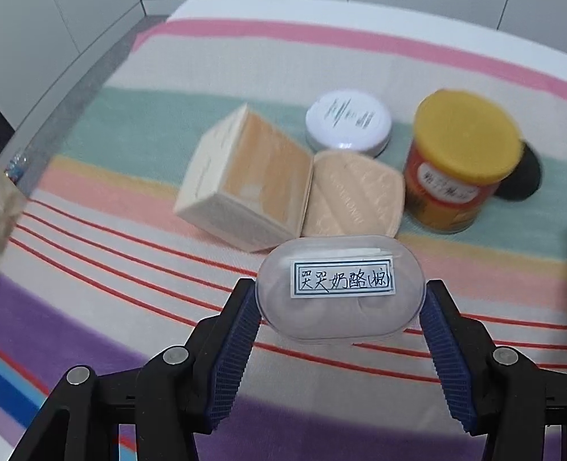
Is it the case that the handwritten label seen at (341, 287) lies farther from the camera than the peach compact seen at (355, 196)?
no
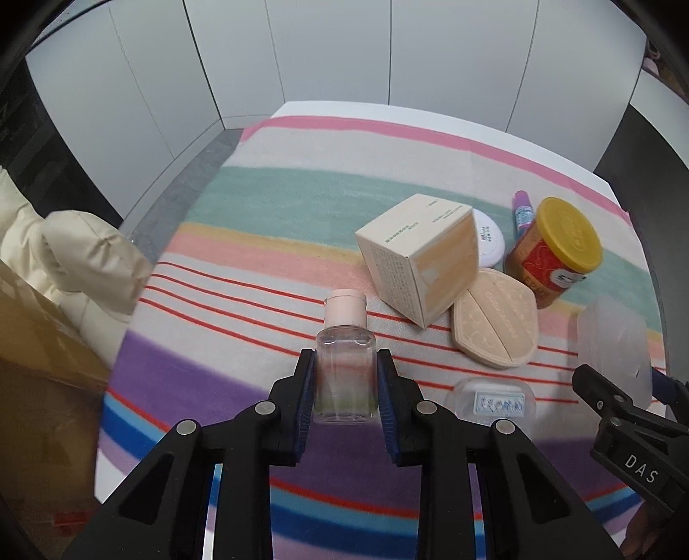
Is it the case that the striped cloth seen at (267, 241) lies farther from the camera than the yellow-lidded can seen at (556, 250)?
yes
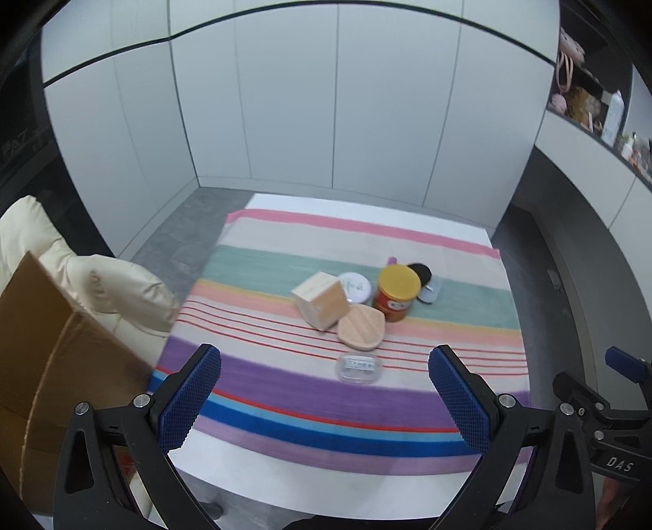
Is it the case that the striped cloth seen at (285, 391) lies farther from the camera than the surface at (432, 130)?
no
